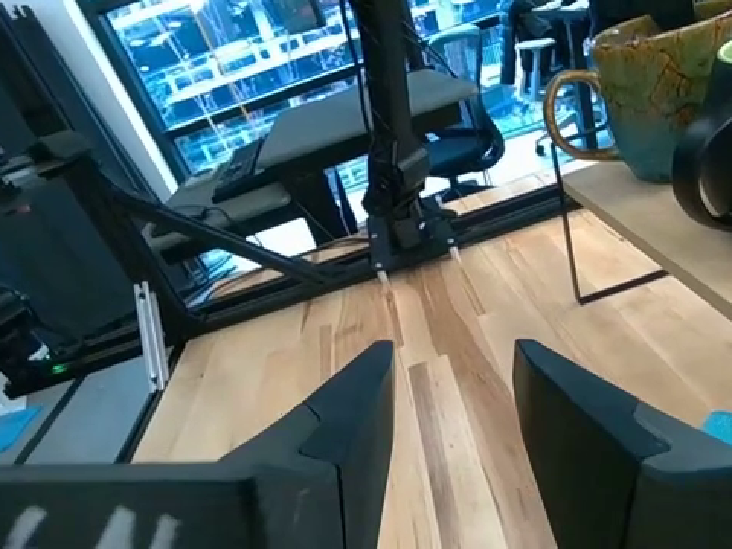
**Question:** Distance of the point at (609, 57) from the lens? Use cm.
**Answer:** 32.7 cm

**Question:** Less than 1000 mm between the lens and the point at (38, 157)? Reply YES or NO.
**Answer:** YES

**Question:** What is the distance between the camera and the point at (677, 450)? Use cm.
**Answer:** 5.7 cm

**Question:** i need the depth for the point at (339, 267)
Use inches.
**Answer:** 30.0 in

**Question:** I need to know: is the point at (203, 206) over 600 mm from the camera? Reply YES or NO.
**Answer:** YES

